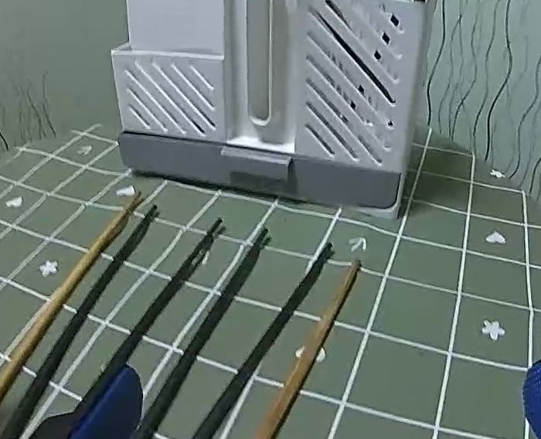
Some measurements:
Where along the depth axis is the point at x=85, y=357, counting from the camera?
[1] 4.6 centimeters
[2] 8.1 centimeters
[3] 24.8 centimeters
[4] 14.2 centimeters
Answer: [3] 24.8 centimeters
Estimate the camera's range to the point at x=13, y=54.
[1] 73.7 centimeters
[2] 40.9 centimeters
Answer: [1] 73.7 centimeters
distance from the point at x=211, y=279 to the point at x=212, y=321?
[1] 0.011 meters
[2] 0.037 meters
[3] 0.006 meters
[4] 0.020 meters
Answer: [2] 0.037 meters
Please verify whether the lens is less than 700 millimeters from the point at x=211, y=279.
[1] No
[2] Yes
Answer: [2] Yes
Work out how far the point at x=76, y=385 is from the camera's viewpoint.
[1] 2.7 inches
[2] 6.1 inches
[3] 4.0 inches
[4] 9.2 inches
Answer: [4] 9.2 inches
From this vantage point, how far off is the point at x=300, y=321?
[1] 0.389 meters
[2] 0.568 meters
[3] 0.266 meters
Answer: [3] 0.266 meters
